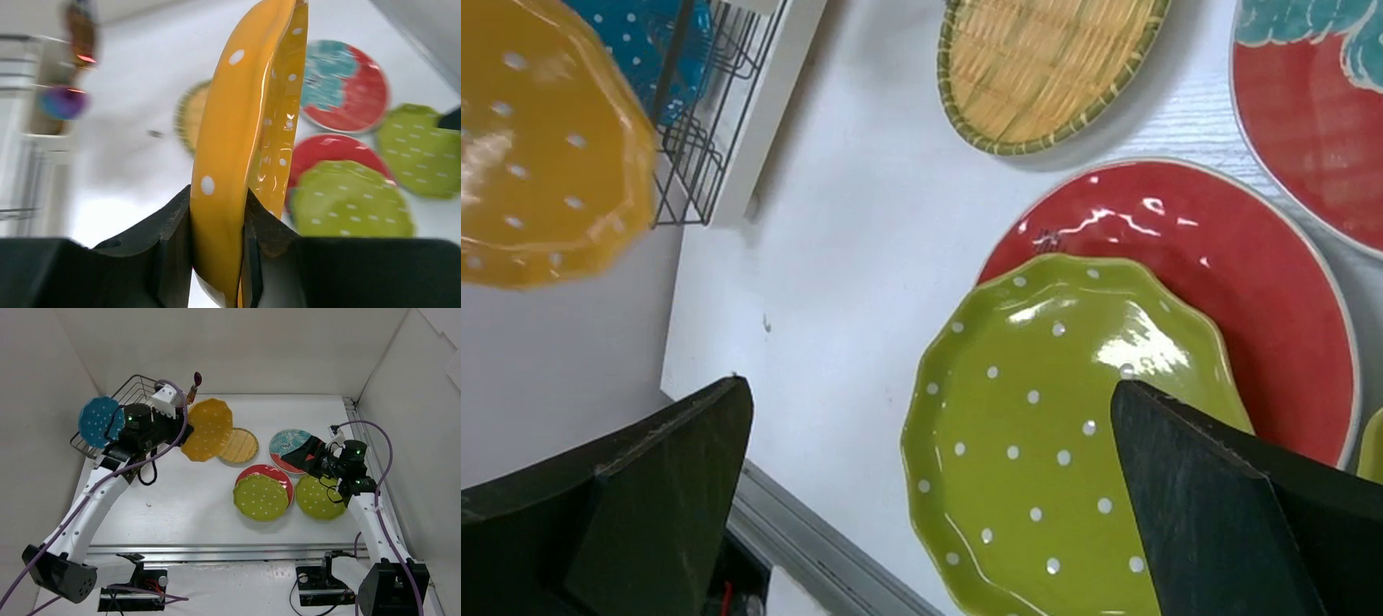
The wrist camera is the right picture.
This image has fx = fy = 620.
Input: Say whether the orange bowl @ (523, 134) is less than 0.5 metres from the pincer tips.
Output: yes
Input: How much do the fingers need to go left or right to get in line with the green bowl @ (1060, 481)? No need to be exact. Answer in a sentence.
Output: The left-right offset of the green bowl @ (1060, 481) with respect to the end effector is 0.07 metres to the right.
Input: Estimate how much forward motion is left before the fingertips draw level with the red bowl @ (1263, 308). No need to be exact. Answer in a sentence.
Output: In the gripper's forward direction, the gap from the tips to the red bowl @ (1263, 308) measures 0.09 metres.
Input: How far forward of the tool tip is the green bowl @ (1060, 481), along the tool axis? No need to be exact. Answer in a sentence.
Output: Looking down the gripper's axis, the fingertips are behind the green bowl @ (1060, 481) by 0.05 metres.
Input: Which way is the red bowl @ (1263, 308), left or right of the gripper jaws? Answer in a sentence.
Output: Compared with the jaws, the red bowl @ (1263, 308) is off to the right.
